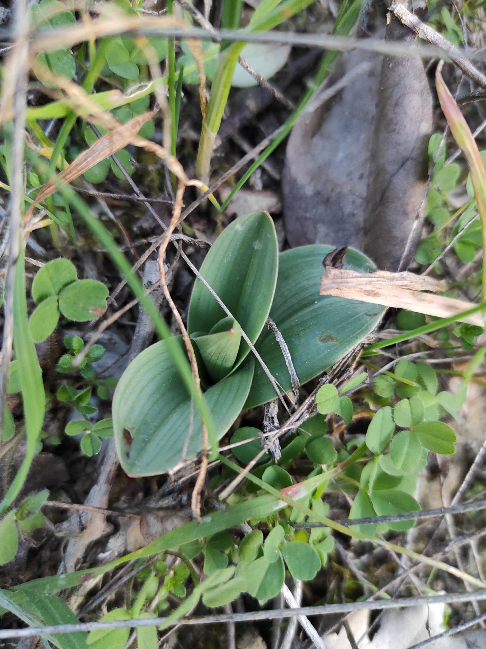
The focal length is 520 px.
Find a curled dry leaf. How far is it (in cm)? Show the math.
Pixel: (362, 158)
Endpoints: (334, 244), (405, 28)
Size in the image = √((405 - 334)² + (244 - 28)²) = 227 px
Real size ≈ 7.2 cm
Distance = focal length · real size / size in the image = 520 · 7.2 / 227 = 16.5 cm
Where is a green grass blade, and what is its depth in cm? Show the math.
Pixel: (184, 535)
Endpoints: (0, 602), (353, 454)
Size in the image = √((353 - 0)² + (602 - 454)²) = 383 px
Real size ≈ 8.8 cm
Distance = focal length · real size / size in the image = 520 · 8.8 / 383 = 11.9 cm
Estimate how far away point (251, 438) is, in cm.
13.2
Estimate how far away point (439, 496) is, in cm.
16.6
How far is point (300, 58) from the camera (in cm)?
17.6
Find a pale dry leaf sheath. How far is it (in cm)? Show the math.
Pixel: (94, 156)
Endpoints: (24, 216), (156, 108)
Size in the image = √((156 - 24)² + (216 - 108)²) = 171 px
Real size ≈ 3.9 cm
Distance = focal length · real size / size in the image = 520 · 3.9 / 171 = 11.9 cm
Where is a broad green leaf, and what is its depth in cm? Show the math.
Pixel: (238, 278)
Endpoints: (234, 365), (260, 212)
Size in the image = √((260 - 234)² + (365 - 212)²) = 155 px
Real size ≈ 4.0 cm
Distance = focal length · real size / size in the image = 520 · 4.0 / 155 = 13.4 cm
